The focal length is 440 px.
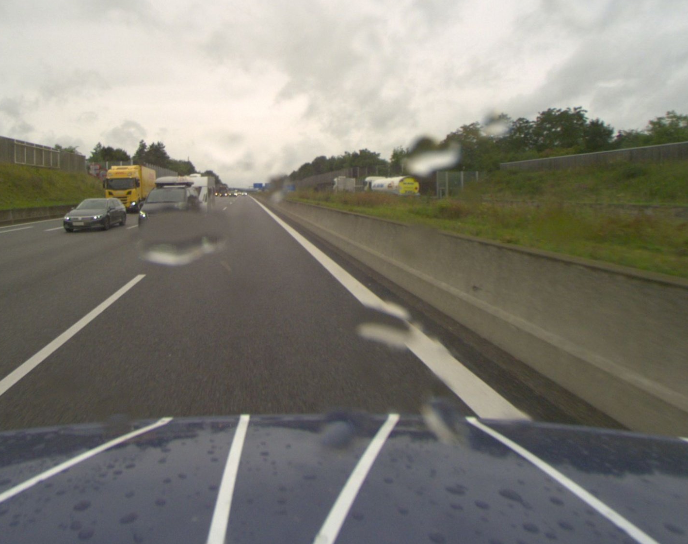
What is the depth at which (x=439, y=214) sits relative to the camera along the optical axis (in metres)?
10.4

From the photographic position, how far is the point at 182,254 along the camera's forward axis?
11134 millimetres

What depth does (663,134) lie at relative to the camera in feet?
135

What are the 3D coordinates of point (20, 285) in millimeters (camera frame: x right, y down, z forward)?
(-6111, 357, 7419)

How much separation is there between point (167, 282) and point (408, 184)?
4250 centimetres

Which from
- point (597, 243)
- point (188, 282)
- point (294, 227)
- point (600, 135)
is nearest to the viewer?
point (597, 243)

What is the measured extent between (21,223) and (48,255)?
16.4 m

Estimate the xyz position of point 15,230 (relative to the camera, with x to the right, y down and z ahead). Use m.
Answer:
(-16.13, -1.77, 18.80)

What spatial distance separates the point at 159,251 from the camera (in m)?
11.8

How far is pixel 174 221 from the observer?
15180 mm

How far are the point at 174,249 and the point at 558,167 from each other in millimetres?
48420

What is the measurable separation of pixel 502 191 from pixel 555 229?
156ft

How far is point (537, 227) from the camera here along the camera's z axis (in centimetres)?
829

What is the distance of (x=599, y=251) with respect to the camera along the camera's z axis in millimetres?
6139

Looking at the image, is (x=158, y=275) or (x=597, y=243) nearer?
(x=597, y=243)

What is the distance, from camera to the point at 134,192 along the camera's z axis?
104 feet

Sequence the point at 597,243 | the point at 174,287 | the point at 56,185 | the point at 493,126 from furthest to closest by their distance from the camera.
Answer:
1. the point at 493,126
2. the point at 56,185
3. the point at 174,287
4. the point at 597,243

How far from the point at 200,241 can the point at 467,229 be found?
27.9ft

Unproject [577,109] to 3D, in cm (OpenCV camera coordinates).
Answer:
(3284, -2406, 7024)

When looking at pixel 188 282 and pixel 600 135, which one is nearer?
pixel 188 282

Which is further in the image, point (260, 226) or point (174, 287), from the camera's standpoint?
point (260, 226)

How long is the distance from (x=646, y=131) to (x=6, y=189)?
57.3 metres

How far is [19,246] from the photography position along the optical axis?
13014mm
